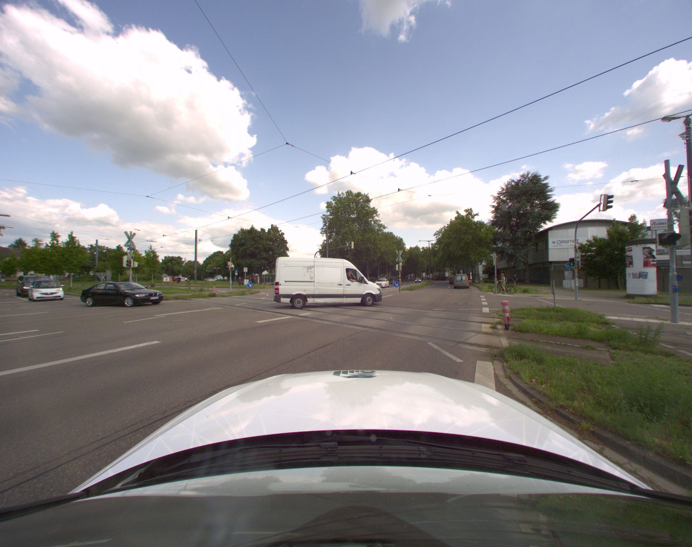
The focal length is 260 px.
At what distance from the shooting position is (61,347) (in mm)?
5736

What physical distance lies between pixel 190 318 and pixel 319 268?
5.93 meters

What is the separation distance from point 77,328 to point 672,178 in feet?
62.6

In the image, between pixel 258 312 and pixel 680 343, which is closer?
pixel 680 343

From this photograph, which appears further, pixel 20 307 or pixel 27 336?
pixel 20 307

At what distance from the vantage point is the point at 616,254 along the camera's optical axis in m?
26.5

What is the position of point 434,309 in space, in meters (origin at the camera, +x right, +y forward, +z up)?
(3.89, 12.11, -1.73)

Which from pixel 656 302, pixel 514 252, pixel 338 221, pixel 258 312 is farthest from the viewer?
pixel 338 221

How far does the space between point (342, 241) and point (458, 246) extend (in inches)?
787

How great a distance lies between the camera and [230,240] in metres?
54.0

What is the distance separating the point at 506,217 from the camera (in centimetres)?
4169

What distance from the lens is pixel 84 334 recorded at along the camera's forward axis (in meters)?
6.94

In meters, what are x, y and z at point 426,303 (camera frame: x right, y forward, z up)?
(4.20, 14.39, -1.73)

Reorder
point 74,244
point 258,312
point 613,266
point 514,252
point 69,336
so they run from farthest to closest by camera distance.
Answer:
1. point 514,252
2. point 74,244
3. point 613,266
4. point 258,312
5. point 69,336

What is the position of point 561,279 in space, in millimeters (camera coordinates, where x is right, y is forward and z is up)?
(30238, 37177, -1043)

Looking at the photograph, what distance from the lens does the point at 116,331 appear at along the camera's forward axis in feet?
24.1

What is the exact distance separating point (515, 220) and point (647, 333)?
4172 cm

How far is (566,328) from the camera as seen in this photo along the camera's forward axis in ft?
24.4

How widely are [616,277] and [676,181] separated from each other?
26691 mm

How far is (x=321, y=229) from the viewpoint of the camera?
2106 inches

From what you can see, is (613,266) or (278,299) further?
(613,266)

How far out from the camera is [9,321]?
9676mm

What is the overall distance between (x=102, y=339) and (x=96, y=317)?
5193mm
